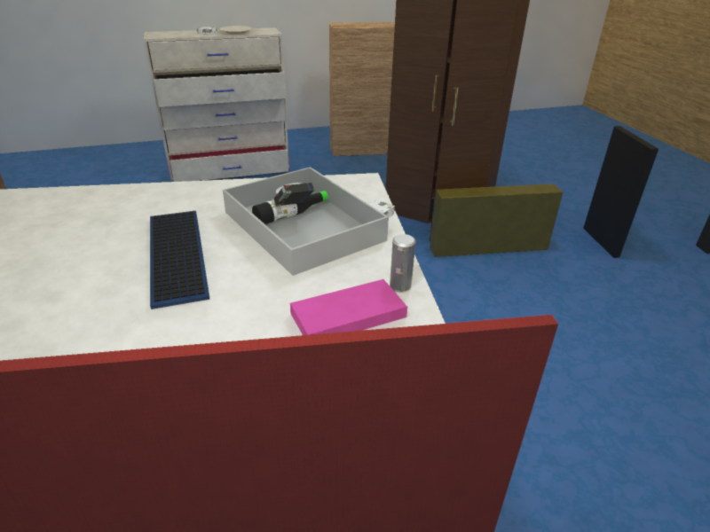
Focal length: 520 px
Relative to the camera, the keyboard at x=177, y=261 sits at a depth of 4 ft.
The z-distance from the camera to the box at x=349, y=309 is 4 ft.
The bottle at x=287, y=210 is at a depth of 5 ft.
Depth comparison of the spot at x=621, y=159 and the can at x=402, y=262: the farther is the spot at x=621, y=159.
